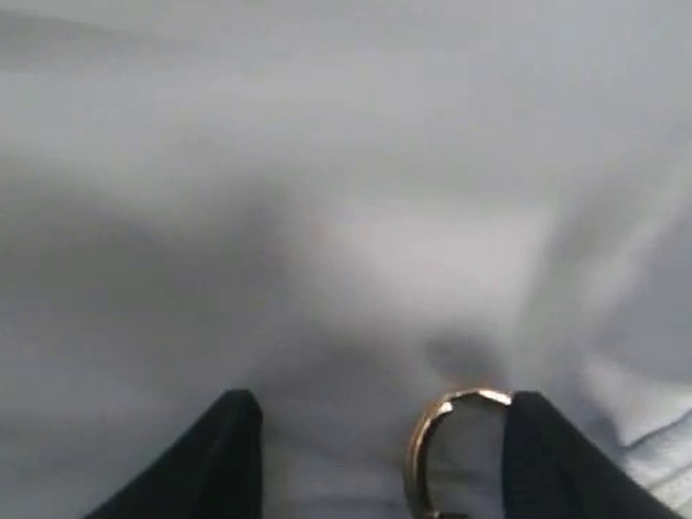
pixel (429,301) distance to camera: 5.3 inches
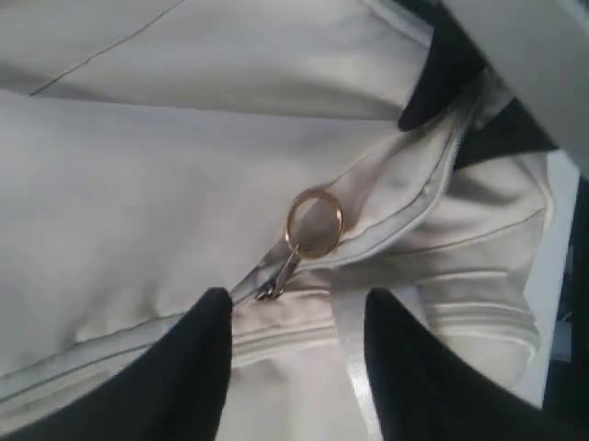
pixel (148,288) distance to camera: 9.3 inches
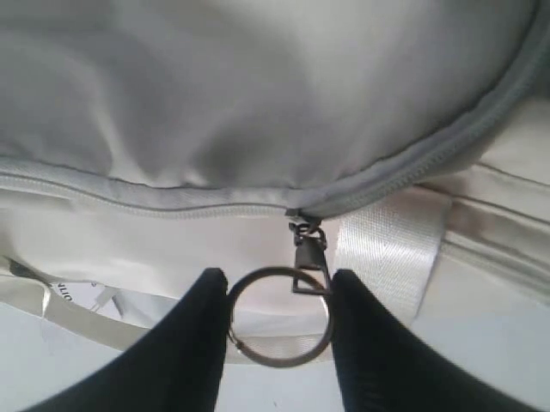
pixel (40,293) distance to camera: 10.2 inches
